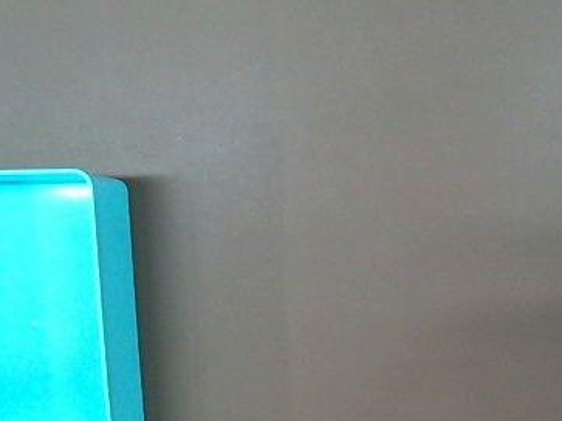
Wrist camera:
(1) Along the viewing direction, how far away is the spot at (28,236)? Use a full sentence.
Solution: Relative to the camera, the spot at (28,236) sits at a depth of 655 mm.
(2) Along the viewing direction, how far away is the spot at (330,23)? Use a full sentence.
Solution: Relative to the camera, the spot at (330,23) sits at a depth of 598 mm.
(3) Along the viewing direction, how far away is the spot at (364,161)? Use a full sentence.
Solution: Relative to the camera, the spot at (364,161) sits at a depth of 600 mm.
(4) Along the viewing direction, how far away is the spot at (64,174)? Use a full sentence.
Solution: Relative to the camera, the spot at (64,174) sits at a depth of 555 mm.
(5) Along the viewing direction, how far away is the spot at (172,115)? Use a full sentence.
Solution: Relative to the camera, the spot at (172,115) sits at a depth of 624 mm.
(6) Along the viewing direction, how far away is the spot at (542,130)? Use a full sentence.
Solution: Relative to the camera, the spot at (542,130) sits at a depth of 574 mm.
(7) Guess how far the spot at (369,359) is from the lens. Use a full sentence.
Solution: The spot at (369,359) sits 608 mm from the camera.
